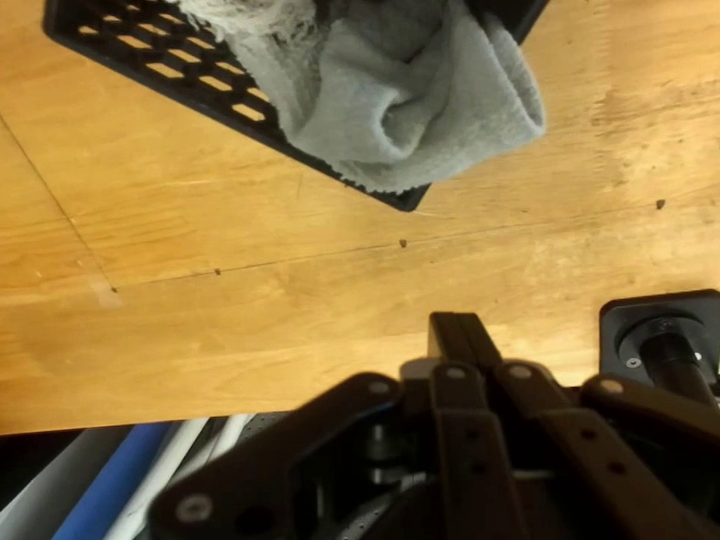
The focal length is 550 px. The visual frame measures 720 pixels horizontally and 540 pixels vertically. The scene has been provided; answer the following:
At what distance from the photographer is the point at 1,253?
405 millimetres

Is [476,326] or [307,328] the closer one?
[476,326]

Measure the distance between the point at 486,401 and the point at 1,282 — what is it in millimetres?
432

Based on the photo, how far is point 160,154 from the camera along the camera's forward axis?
34.3 centimetres

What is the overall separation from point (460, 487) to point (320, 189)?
279mm

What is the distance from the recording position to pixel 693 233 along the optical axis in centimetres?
33.7

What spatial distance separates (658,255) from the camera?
1.140 ft

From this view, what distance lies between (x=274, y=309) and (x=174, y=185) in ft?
0.375

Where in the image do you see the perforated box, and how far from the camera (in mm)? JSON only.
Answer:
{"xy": [204, 98], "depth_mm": 184}

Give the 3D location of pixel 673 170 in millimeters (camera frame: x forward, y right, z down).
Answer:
(314, 178, -56)

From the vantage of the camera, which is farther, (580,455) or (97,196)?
(97,196)

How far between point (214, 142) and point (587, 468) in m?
0.297

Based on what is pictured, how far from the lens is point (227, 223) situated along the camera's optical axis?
0.368 meters

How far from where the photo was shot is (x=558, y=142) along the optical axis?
0.312 meters

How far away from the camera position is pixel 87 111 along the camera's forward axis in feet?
1.089

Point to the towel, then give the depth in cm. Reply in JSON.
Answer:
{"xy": [421, 104], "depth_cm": 17.0}

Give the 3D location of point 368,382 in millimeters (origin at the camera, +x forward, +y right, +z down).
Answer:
(119, 2, 25)

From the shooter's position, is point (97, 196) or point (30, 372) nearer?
point (97, 196)

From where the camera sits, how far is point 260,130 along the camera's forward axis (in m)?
0.185
